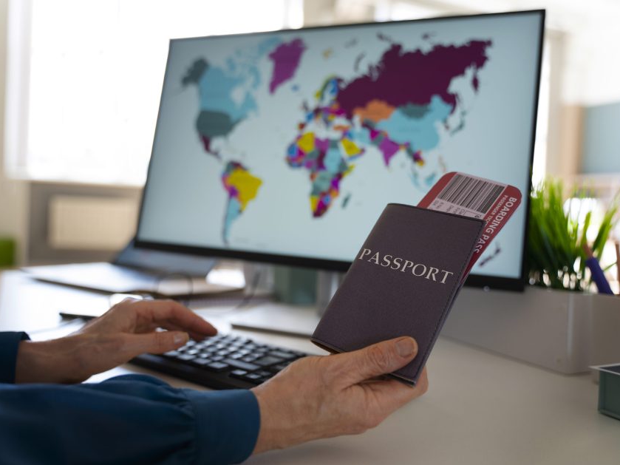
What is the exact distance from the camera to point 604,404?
55 cm

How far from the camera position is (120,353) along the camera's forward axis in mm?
595

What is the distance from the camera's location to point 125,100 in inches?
140

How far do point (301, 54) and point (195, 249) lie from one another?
0.37 meters

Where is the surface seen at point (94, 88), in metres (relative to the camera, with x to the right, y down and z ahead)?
(-1.37, -0.91, 3.50)

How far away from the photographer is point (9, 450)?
1.14 feet

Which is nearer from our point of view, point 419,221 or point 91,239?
point 419,221

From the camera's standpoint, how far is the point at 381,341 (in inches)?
17.8

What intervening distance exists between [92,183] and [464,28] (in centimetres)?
329

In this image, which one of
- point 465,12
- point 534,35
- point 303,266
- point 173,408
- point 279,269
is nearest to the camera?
point 173,408

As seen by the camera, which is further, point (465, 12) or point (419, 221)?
point (465, 12)

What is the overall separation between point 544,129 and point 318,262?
5018 millimetres

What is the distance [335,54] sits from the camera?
86 centimetres

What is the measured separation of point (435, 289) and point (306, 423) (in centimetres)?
15

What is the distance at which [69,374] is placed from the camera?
57 cm

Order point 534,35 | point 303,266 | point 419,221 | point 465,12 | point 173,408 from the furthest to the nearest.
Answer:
point 465,12
point 303,266
point 534,35
point 419,221
point 173,408

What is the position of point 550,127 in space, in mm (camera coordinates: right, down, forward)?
(2310, -1009, 5334)

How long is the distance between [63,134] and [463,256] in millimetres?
3524

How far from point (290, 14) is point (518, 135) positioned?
3596 mm

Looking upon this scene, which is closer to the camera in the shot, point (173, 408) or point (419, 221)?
point (173, 408)

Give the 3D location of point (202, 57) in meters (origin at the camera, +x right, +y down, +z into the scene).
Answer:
(-0.19, -0.31, 0.99)

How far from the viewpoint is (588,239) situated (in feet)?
2.49

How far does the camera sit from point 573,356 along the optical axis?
0.68 m
